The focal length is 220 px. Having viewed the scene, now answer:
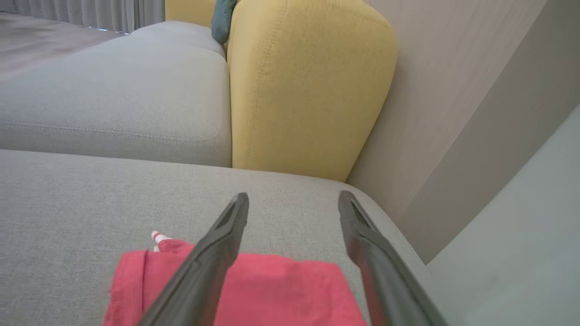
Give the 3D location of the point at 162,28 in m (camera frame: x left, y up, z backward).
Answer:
(0.853, 1.016, -1.450)

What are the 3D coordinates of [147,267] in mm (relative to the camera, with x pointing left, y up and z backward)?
(108, -65, -165)

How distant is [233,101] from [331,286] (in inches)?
22.26

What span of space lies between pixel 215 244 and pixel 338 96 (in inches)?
17.11

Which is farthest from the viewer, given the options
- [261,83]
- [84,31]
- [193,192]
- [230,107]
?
[84,31]

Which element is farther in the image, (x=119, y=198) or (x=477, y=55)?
(x=477, y=55)

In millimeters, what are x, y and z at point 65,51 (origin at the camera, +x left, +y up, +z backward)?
(1844, 1062, -1718)

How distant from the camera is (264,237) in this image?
28.3cm

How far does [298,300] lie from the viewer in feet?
0.64

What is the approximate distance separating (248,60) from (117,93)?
13.68 inches

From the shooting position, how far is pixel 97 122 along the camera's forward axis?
45.3 centimetres

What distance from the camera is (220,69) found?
1037mm

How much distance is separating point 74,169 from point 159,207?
146 millimetres

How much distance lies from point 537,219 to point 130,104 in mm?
803

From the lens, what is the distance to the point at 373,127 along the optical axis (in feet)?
1.83

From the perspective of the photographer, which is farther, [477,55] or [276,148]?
[276,148]

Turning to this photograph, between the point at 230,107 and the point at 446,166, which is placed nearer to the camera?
the point at 446,166

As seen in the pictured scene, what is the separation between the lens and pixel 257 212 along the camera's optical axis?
317mm

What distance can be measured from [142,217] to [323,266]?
212mm

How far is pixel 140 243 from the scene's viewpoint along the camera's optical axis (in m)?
0.23

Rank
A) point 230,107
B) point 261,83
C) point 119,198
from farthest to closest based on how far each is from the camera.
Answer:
point 230,107 → point 261,83 → point 119,198

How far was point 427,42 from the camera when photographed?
42.8cm

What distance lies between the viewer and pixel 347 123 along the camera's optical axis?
1.618ft
